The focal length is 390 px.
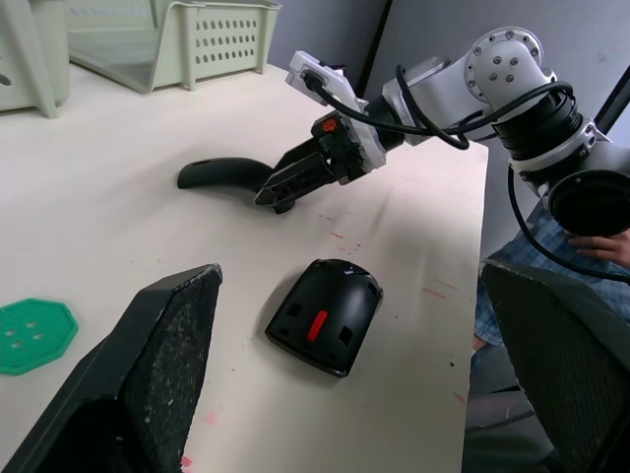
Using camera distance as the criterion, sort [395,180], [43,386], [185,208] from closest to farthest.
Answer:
1. [43,386]
2. [185,208]
3. [395,180]

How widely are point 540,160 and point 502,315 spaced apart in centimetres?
27.0

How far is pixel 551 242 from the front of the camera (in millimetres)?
854

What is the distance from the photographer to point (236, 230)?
0.332 m

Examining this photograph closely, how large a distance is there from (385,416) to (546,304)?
17.3 cm

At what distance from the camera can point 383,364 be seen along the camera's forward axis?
0.255m

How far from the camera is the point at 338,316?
0.245 m

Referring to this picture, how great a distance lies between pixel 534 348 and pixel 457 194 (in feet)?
1.476

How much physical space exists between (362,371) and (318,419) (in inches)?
1.80

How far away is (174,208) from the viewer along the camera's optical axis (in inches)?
13.24

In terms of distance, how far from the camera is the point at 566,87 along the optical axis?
0.942 feet

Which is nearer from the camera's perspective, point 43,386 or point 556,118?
point 43,386

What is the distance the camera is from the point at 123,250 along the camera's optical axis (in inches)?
11.10

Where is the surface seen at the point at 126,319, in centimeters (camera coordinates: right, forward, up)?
(-3.3, 6.8, -1.3)

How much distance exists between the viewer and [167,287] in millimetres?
76

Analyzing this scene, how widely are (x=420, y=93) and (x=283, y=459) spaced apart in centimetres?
27.5

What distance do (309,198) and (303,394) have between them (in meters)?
0.223

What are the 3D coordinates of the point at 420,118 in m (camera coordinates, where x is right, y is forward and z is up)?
(0.079, 0.293, 0.094)

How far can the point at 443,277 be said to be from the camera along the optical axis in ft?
1.141

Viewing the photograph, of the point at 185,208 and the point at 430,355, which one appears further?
the point at 185,208

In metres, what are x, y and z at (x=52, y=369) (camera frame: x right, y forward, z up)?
(-0.137, 0.199, -0.065)

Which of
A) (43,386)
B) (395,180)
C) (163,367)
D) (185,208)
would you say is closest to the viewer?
(163,367)

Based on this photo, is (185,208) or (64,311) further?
(185,208)
